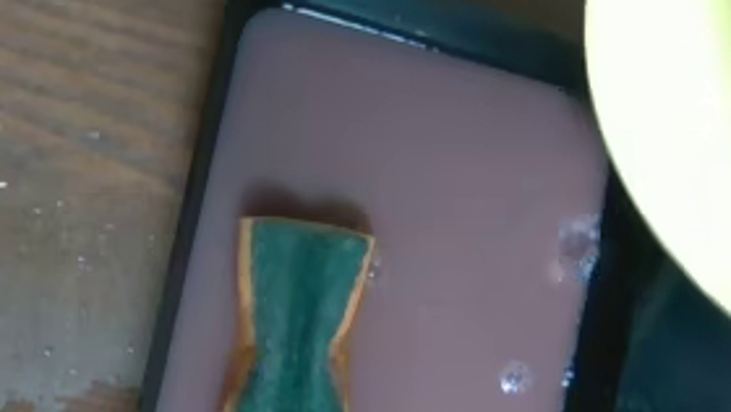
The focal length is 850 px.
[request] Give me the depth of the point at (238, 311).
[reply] 34.5cm.
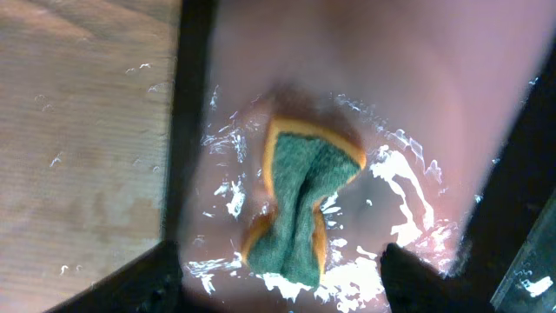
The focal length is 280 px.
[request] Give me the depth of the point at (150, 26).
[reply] 14.3cm.
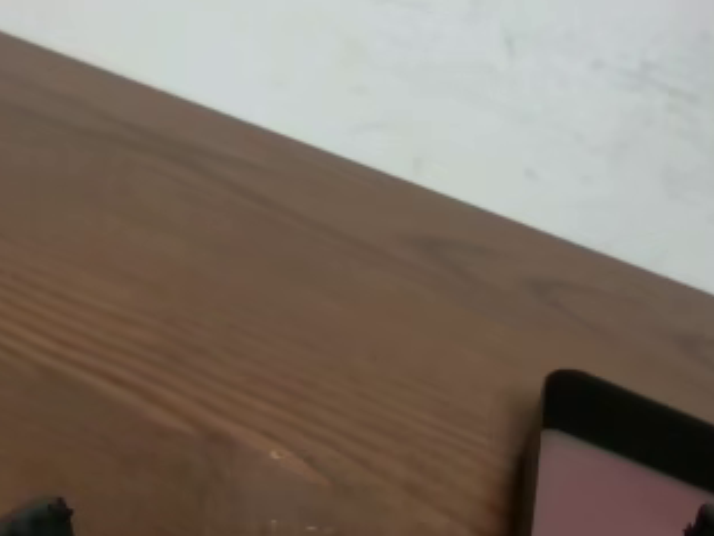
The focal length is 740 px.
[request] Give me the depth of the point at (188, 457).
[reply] 31.4cm.
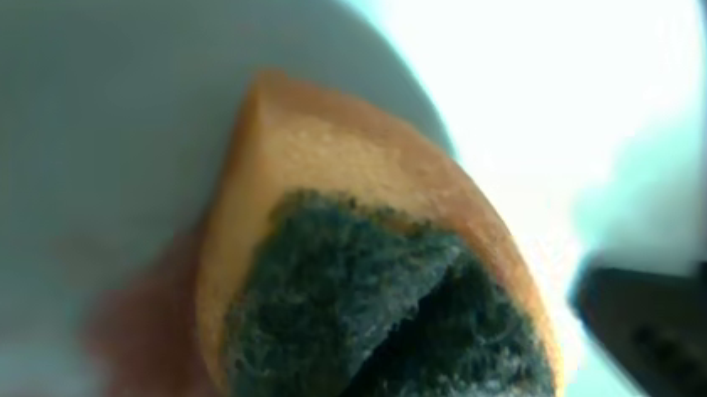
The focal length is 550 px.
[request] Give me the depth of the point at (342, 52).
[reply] 8.1cm.
